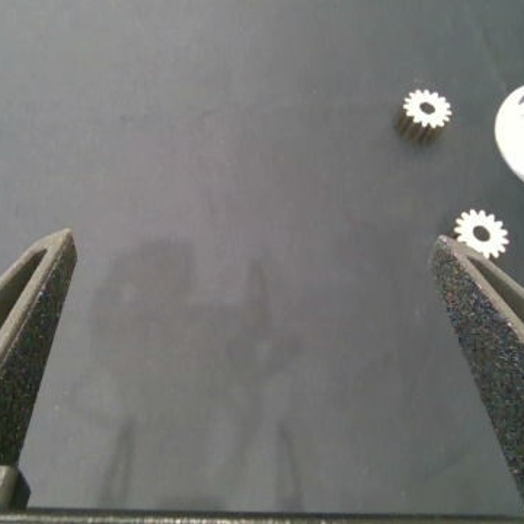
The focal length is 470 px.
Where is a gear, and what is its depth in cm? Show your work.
Location: (473, 220)
Edge pixels: (460, 218), (504, 246)
Apparent size = √((504 - 460)² + (246 - 218)²) = 52 px
True size ≈ 3.9 cm
Depth = focal length · true size / apparent size = 470 · 3.9 / 52 = 35.2 cm
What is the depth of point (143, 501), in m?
0.301
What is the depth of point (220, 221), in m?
0.384
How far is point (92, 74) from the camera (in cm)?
43.8
